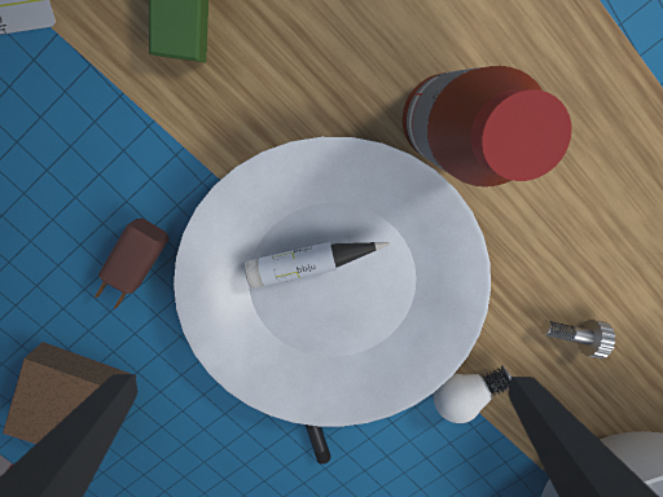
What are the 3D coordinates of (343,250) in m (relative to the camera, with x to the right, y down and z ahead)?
(0.007, 0.001, 0.264)

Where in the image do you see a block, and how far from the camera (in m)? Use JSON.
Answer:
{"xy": [179, 29], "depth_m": 0.225}

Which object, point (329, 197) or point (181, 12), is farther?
point (329, 197)

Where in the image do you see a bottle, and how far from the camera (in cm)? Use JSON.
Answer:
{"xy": [487, 124], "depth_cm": 15.2}

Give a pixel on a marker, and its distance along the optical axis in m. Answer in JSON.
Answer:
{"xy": [304, 262], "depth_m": 0.262}

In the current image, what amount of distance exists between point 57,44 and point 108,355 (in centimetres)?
19.0

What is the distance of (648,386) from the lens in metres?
0.32

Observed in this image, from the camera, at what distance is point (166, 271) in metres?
0.29

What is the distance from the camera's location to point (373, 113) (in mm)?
257

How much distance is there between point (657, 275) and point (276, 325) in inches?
9.67

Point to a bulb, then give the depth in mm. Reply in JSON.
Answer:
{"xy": [469, 394], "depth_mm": 289}

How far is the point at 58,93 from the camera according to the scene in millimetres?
251

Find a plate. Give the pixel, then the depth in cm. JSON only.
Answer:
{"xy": [348, 315], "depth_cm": 29.4}

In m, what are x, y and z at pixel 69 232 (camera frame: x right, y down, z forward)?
(-0.159, -0.010, 0.277)

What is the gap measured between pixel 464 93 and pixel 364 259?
5.10 inches

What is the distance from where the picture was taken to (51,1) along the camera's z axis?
0.24 m

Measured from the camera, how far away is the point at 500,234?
0.28m

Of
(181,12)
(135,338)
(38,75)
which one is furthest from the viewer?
(135,338)

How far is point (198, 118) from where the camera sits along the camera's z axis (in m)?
0.26

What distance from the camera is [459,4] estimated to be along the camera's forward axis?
0.24 m

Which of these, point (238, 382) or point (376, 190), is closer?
point (376, 190)

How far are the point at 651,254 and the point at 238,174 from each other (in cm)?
25.8

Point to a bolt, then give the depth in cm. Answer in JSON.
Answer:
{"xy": [588, 335], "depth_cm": 28.8}
